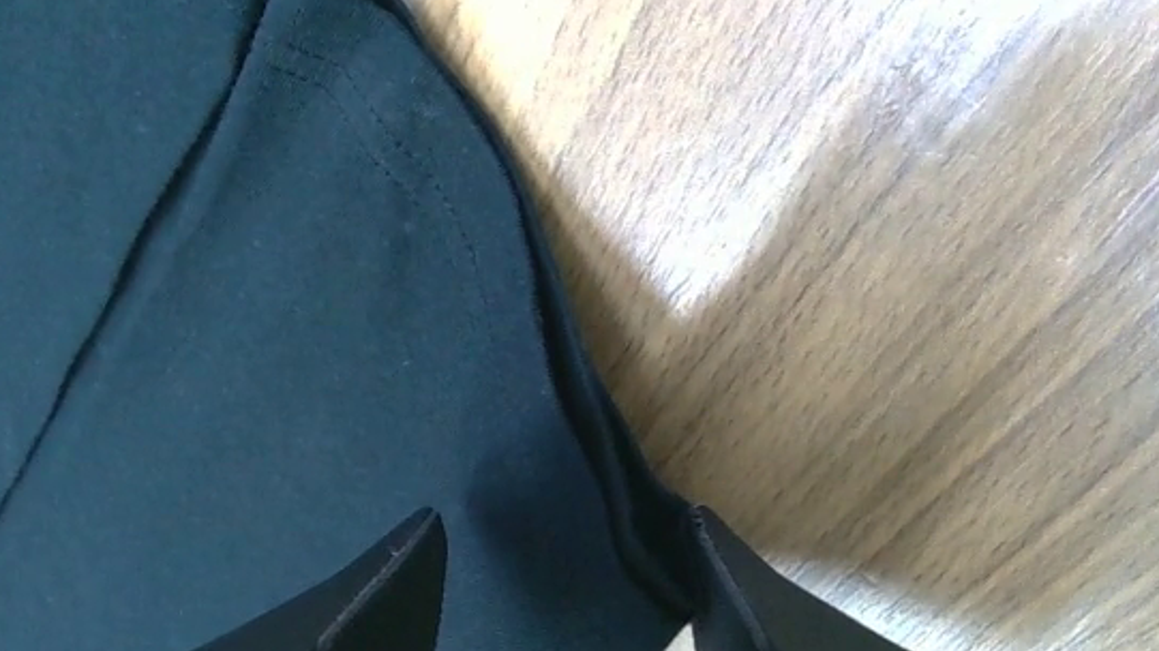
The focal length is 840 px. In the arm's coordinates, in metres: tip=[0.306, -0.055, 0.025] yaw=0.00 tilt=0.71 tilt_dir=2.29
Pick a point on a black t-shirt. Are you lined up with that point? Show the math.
Black t-shirt: pixel (185, 283)
Spot straight below the gripper: (587, 505)
Offset right in the image ≈ -0.108 m
Offset up in the image ≈ 0.032 m
Image right, in the arm's axes = (cos(yaw), sin(yaw)) = (cos(0.00), sin(0.00)) = (1.000, 0.000)
Image up, in the arm's axes = (-sin(yaw), cos(yaw)) = (0.000, 1.000)
Move = offset right * image right + offset up * image up = -0.108 * (1.000, 0.000) + 0.032 * (0.000, 1.000) = (-0.108, 0.032) m
Goal = tip + move = (0.306, -0.055) + (-0.108, 0.032) = (0.198, -0.023) m
Length of the move = sqrt((-0.108)^2 + 0.032^2) = 0.113 m
Lined up (within 0.02 m)? 0.113 >= 0.02, so no
